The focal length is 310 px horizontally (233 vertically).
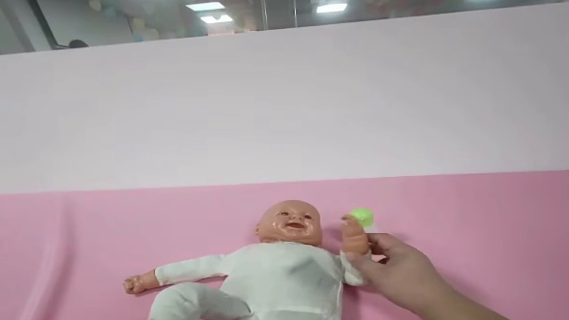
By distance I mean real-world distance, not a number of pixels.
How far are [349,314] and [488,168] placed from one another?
3.737 ft

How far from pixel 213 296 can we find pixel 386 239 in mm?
232

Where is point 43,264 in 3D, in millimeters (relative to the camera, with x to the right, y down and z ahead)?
(-462, 264, 540)

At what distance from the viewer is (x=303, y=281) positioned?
0.36 metres

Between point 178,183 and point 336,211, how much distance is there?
0.54 metres

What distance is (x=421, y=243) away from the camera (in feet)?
1.74

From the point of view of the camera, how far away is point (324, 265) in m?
0.40

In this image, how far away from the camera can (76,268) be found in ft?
1.74

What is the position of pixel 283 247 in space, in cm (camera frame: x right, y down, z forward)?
(-0.1, 17.4, 43.1)

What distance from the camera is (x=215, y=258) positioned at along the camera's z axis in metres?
0.46

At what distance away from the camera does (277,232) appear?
45.0 cm

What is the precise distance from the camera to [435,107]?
1.24 meters

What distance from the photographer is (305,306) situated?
1.024 feet

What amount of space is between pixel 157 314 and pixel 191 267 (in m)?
0.18

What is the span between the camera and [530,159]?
4.432 feet

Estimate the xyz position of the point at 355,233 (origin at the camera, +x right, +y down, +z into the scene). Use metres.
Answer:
(0.091, 0.127, 0.379)
